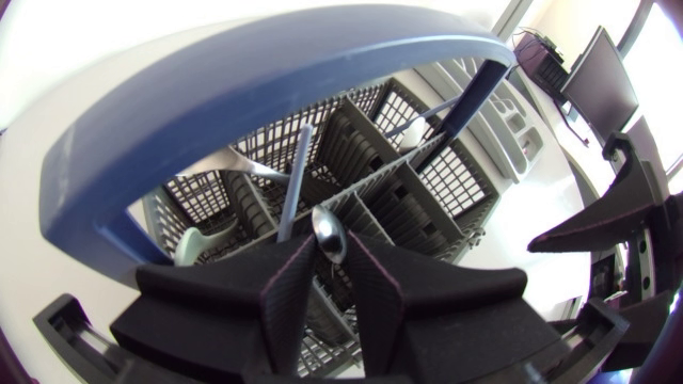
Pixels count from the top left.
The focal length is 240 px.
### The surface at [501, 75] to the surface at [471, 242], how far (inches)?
Roughly 4.4 inches.

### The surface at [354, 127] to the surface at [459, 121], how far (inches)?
Roughly 3.3 inches.

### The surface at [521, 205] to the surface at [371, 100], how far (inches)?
Roughly 14.0 inches.

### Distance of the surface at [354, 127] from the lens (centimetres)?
Maybe 19.2 centimetres.

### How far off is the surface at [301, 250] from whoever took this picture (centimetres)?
It's 8.0 centimetres away.

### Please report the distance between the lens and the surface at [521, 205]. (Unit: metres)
I'd estimate 0.340 metres.

